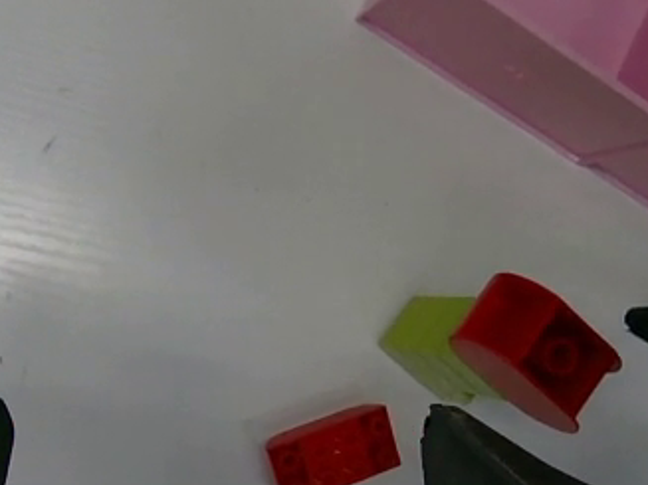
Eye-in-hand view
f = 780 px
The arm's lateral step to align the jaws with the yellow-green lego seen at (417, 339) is 9 cm to the right.
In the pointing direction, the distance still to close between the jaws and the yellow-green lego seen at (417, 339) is 14 cm.
